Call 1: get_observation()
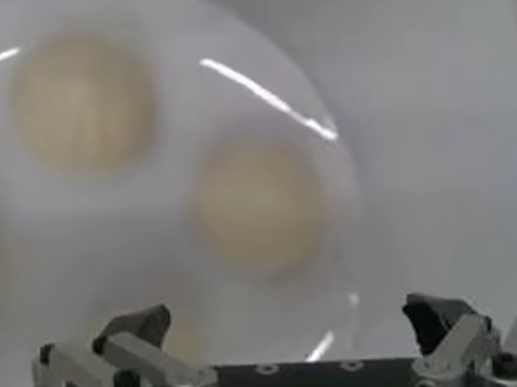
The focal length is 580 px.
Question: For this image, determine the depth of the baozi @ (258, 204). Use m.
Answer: 0.377 metres

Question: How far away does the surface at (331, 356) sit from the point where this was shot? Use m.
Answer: 0.378 metres

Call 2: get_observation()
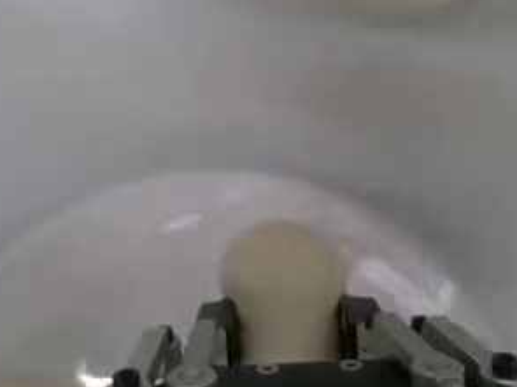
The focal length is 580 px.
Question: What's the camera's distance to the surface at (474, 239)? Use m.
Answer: 0.362 metres

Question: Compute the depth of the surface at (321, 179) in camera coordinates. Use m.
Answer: 0.352 metres

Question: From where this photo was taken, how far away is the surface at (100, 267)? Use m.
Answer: 0.312 metres

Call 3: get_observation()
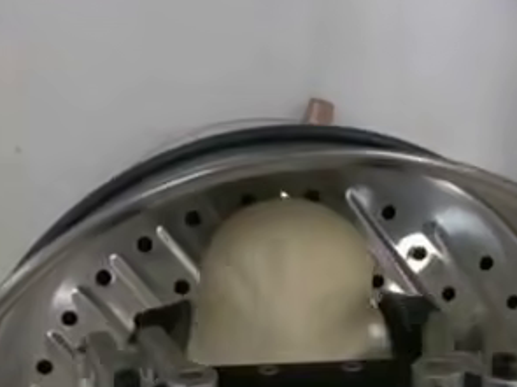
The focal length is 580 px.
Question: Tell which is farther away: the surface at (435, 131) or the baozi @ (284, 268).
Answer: the surface at (435, 131)

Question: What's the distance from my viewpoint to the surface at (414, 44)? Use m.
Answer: 0.402 metres

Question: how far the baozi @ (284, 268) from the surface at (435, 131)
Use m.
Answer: 0.226 metres

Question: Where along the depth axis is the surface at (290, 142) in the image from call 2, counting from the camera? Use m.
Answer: 0.351 metres

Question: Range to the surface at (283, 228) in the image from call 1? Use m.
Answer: 0.380 metres

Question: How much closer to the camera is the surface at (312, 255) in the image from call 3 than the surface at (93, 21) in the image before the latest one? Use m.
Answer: 0.092 metres

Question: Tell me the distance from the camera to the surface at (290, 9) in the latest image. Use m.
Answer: 0.383 metres

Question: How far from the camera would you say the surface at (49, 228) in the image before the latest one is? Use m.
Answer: 0.308 metres

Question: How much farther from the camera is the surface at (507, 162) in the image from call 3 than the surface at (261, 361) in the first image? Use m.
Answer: 0.065 metres

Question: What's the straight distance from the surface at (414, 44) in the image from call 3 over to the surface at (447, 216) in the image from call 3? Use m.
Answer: 0.185 metres

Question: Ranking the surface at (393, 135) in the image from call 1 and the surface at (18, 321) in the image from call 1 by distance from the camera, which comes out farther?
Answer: the surface at (393, 135) in the image from call 1

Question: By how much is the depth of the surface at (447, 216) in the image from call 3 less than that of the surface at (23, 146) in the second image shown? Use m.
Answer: 0.062 metres

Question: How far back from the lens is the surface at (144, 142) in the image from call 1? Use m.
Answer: 0.358 metres

